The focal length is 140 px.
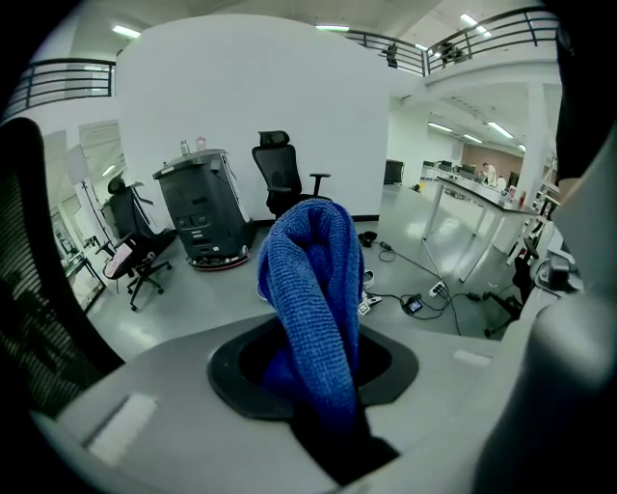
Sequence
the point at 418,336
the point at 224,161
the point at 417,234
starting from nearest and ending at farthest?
the point at 418,336 < the point at 224,161 < the point at 417,234

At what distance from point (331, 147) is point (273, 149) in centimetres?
61.6

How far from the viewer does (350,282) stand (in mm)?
72

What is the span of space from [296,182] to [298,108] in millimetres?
789

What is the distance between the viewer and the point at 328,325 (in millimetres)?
61

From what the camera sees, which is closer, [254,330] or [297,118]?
[254,330]

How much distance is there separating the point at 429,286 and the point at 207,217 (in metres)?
1.913

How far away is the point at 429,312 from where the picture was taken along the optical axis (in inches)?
32.14

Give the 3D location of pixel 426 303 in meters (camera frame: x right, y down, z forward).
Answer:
(0.864, 0.463, 0.875)

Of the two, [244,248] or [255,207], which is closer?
[244,248]

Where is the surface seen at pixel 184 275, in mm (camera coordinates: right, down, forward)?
(-1321, 352, 1218)

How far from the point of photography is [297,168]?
4.985 feet

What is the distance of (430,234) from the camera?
1593 mm

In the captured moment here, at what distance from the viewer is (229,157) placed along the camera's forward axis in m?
1.354

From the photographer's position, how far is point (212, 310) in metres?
0.937

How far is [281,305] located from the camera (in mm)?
63

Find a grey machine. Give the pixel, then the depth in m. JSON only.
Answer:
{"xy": [199, 208], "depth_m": 0.971}

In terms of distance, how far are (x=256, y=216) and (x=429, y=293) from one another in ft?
6.535
